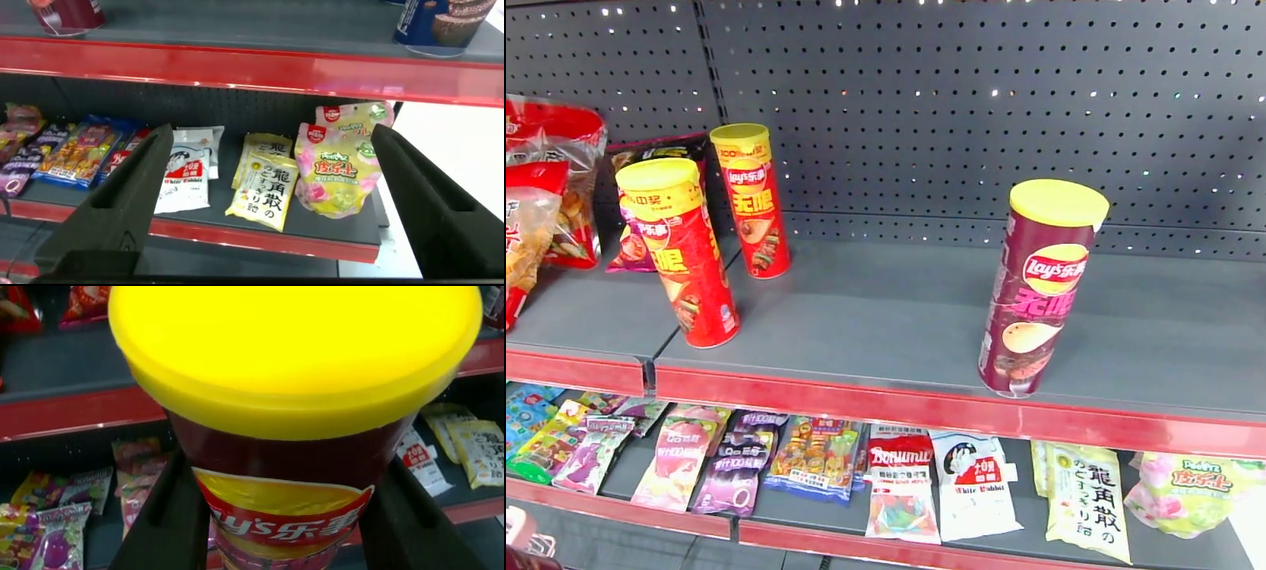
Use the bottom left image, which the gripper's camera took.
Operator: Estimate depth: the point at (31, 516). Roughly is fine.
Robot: 718 mm
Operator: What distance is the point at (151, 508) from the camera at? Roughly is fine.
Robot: 83 mm
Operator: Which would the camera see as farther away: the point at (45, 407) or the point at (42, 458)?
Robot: the point at (42, 458)
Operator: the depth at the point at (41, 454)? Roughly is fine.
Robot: 799 mm
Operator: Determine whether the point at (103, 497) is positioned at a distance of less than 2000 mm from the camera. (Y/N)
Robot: Y
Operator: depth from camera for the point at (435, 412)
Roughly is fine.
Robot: 883 mm
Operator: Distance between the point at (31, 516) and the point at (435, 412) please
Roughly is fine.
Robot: 990 mm
